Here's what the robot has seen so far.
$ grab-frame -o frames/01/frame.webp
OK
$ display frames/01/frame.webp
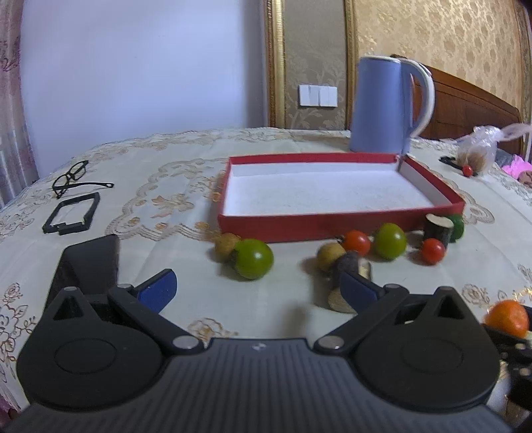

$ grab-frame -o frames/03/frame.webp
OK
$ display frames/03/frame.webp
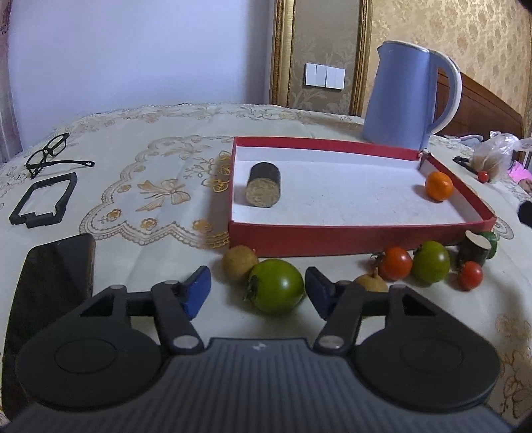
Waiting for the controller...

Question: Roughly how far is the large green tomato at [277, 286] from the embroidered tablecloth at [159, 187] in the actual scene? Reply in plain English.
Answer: 19.5 centimeters

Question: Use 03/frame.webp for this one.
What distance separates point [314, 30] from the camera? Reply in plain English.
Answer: Somewhere near 74.9 centimeters.

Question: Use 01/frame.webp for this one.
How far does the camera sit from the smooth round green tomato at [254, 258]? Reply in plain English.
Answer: 19.9 centimeters, roughly.

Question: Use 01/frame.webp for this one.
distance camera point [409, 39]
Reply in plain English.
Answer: Its depth is about 89.6 centimeters.

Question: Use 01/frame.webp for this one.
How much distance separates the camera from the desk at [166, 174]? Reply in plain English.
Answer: That's 44.4 centimeters.

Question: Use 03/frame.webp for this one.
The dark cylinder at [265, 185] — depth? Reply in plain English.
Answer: The depth is 23.4 centimeters.

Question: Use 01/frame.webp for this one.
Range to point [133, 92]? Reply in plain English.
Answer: It's roughly 89.0 centimeters from the lens.

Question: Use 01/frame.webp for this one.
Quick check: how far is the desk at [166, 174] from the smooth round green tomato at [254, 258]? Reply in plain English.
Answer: Close to 31.7 centimeters.

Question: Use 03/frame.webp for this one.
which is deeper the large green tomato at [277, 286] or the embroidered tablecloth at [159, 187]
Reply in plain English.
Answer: The embroidered tablecloth lies farther out.

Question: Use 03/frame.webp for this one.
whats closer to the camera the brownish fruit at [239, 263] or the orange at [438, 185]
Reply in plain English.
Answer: The brownish fruit is in front.

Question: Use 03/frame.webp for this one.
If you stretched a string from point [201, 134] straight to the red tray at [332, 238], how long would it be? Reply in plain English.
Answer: I get 33.6 centimeters.

